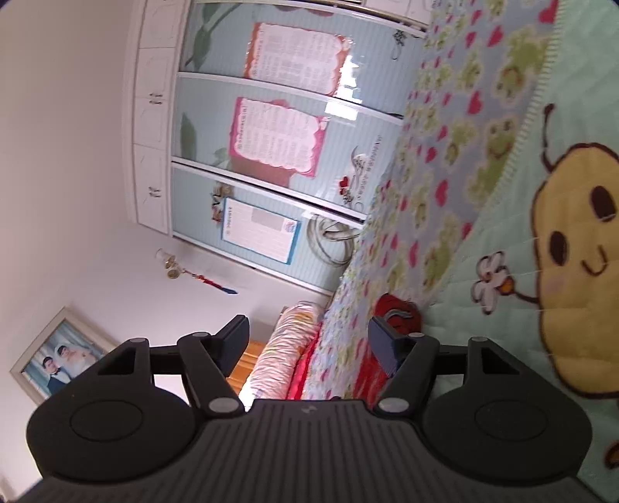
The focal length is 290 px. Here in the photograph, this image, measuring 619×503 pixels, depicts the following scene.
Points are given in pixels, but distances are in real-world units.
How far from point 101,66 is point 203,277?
1855mm

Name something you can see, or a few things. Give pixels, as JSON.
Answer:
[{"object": "garment", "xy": [395, 310]}]

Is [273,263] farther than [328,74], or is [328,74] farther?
[273,263]

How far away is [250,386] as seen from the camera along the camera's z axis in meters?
1.046

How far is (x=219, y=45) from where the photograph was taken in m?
1.423

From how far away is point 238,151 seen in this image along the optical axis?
5.981 ft

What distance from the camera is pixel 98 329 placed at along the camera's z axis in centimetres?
157.3

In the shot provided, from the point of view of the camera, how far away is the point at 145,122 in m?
1.810

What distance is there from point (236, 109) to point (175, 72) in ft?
1.912

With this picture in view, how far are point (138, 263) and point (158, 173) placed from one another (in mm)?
774

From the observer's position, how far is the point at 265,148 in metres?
1.767

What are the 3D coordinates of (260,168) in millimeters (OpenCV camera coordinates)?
(-350, -608, 1863)

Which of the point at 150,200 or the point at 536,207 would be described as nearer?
the point at 536,207

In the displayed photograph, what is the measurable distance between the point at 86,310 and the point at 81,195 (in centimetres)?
88.6

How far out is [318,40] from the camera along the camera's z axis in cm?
131.5

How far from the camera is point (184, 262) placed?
223.9 cm

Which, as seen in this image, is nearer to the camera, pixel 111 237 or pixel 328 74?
pixel 328 74

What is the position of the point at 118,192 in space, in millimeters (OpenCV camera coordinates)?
(-1756, -595, 2125)
